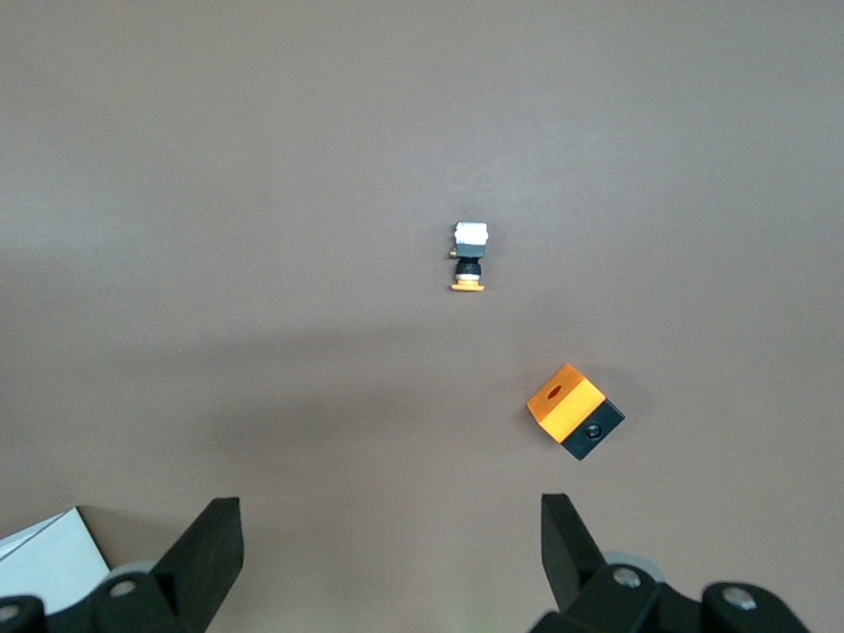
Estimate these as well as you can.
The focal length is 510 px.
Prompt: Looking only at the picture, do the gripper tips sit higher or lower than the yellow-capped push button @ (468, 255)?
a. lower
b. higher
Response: a.

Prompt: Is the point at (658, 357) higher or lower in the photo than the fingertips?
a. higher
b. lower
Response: a.

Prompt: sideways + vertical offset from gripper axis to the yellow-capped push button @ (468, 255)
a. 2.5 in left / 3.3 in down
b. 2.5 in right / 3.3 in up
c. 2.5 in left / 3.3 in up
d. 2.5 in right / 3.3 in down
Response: b.

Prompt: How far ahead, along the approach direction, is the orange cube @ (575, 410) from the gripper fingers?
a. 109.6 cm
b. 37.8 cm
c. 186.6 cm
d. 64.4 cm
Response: b.

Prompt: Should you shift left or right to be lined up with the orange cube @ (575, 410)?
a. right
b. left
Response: a.

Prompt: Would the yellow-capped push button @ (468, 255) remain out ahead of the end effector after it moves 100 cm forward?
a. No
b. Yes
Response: a.

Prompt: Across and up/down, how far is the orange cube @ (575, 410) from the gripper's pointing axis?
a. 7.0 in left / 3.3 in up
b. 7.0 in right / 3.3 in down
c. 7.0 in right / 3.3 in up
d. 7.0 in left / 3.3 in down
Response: b.

